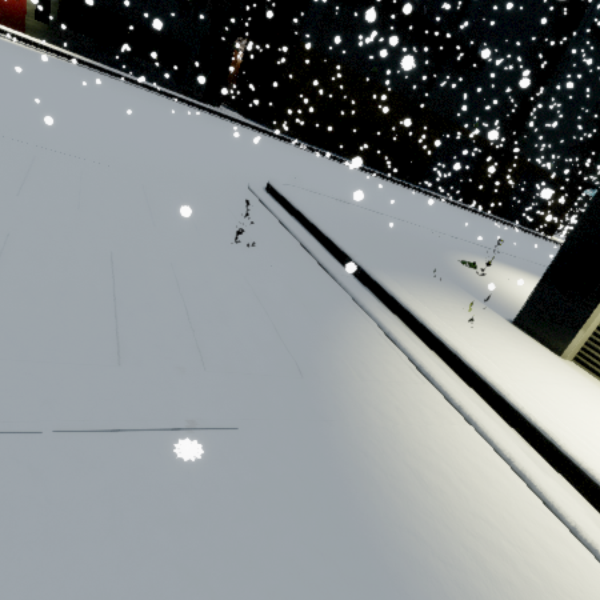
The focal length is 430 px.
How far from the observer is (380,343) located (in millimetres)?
4667

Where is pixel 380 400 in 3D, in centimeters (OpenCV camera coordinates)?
(70, 87, 358)

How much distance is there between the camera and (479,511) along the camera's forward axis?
273 centimetres

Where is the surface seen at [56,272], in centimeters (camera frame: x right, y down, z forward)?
(-199, -21, 361)

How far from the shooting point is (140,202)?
20.1 ft

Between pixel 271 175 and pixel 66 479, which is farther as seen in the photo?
pixel 271 175

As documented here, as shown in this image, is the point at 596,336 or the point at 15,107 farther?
the point at 15,107

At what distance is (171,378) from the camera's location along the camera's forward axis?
2.90 m

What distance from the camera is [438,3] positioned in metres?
28.1

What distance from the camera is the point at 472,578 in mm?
2219

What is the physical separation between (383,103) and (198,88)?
491 inches

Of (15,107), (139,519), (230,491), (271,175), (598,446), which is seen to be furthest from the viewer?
(271,175)

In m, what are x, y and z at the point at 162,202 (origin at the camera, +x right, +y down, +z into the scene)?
(-2.00, -1.40, 6.45)

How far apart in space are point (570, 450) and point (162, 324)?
11.4 ft

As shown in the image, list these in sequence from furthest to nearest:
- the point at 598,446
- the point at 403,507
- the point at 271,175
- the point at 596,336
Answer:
the point at 271,175 → the point at 596,336 → the point at 598,446 → the point at 403,507

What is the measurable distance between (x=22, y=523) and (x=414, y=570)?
1.87 meters

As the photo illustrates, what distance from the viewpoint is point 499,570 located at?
7.66ft

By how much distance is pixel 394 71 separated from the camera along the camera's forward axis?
29.2 m

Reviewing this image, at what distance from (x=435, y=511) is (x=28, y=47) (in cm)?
2435

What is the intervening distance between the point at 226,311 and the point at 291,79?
86.0ft

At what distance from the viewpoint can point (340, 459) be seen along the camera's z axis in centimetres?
273

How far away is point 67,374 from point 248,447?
1.18 m

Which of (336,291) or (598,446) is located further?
(336,291)
